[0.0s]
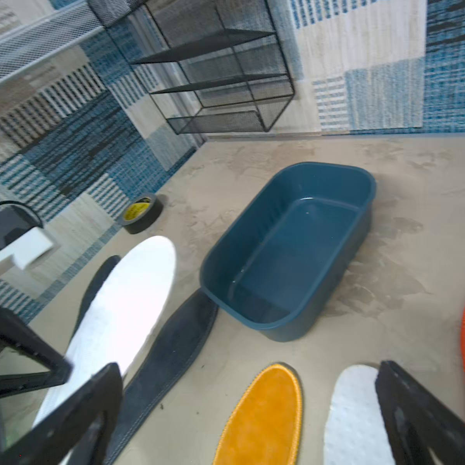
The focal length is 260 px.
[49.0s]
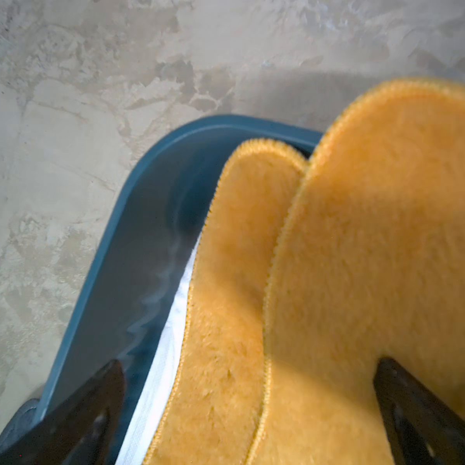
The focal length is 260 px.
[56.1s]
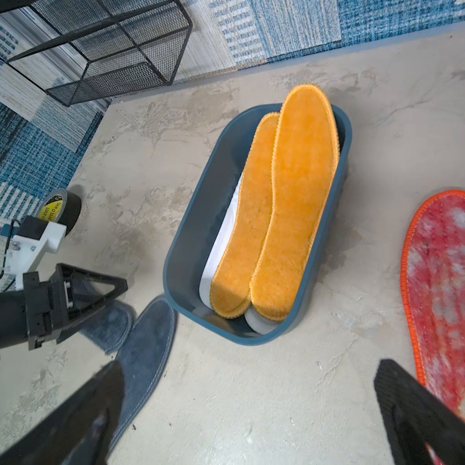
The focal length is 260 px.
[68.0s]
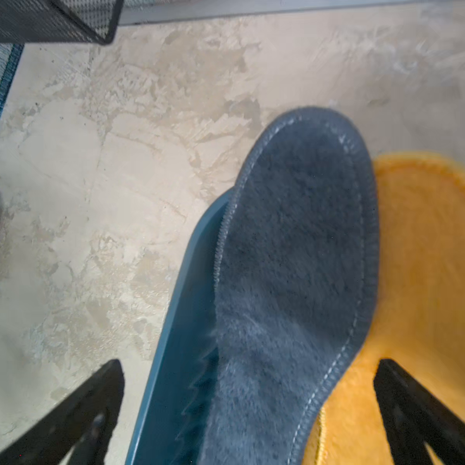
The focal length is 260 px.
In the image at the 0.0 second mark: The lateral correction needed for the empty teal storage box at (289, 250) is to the right.
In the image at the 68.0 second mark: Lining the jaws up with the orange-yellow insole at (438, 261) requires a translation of 7.1 centimeters right and 3.3 centimeters up.
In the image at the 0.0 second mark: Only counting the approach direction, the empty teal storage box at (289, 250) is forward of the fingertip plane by 28.1 centimeters.
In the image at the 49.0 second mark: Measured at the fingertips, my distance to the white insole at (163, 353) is 8.9 centimeters.
